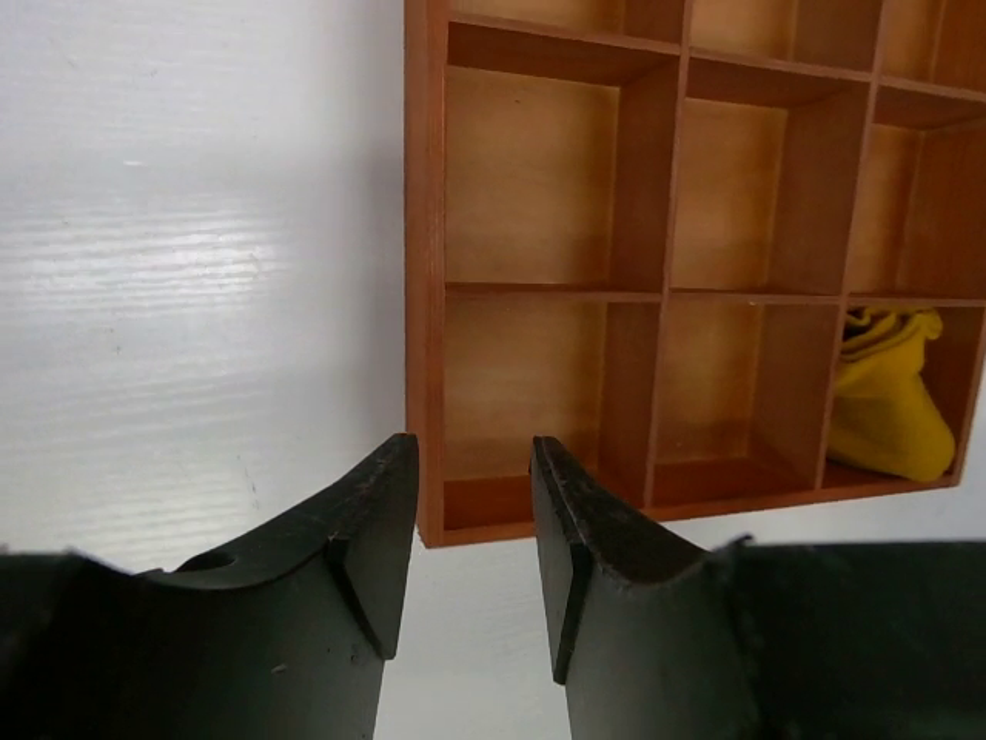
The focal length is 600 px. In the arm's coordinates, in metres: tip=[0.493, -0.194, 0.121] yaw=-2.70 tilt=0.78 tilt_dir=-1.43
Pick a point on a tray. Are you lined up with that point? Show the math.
Tray: pixel (419, 307)
Spot straight below the gripper: (433, 402)
Gap right in the image ≈ -0.002 m
Gap up in the image ≈ 0.031 m
Image right, in the arm's axes = (cos(yaw), sin(yaw)) = (cos(-2.70), sin(-2.70)) = (-0.904, -0.427)
Image up, in the arm's axes = (-sin(yaw), cos(yaw)) = (0.427, -0.904)
Move = gap right * image right + gap up * image up = -0.002 * (-0.904, -0.427) + 0.031 * (0.427, -0.904) = (0.015, -0.027) m
New position = tip + move = (0.493, -0.194) + (0.015, -0.027) = (0.508, -0.221) m
Length of the move = sqrt(0.015^2 + (-0.027)^2) = 0.031 m
Lined up (within 0.02 m)? 0.031 >= 0.02, so no
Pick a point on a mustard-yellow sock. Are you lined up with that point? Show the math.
Mustard-yellow sock: pixel (889, 392)
Spot straight below the gripper: (433, 402)
Gap right in the image ≈ 0.197 m
Gap up in the image ≈ -0.008 m
Image right, in the arm's axes = (cos(yaw), sin(yaw)) = (cos(-2.70), sin(-2.70)) = (-0.904, -0.427)
Image up, in the arm's axes = (-sin(yaw), cos(yaw)) = (0.427, -0.904)
Move = gap right * image right + gap up * image up = 0.197 * (-0.904, -0.427) + (-0.008) * (0.427, -0.904) = (-0.182, -0.077) m
New position = tip + move = (0.493, -0.194) + (-0.182, -0.077) = (0.311, -0.271) m
Length of the move = sqrt((-0.182)^2 + (-0.077)^2) = 0.198 m
Lined up (within 0.02 m)? 0.198 >= 0.02, so no
